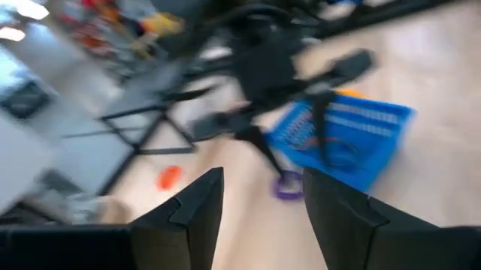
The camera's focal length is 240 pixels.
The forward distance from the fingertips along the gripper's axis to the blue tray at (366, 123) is 8.8 inches.
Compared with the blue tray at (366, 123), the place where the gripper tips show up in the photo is lower.
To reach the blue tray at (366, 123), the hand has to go right.
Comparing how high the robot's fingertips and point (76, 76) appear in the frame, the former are lower.
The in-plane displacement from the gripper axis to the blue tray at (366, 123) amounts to 6.3 inches to the right and 1.6 inches down.
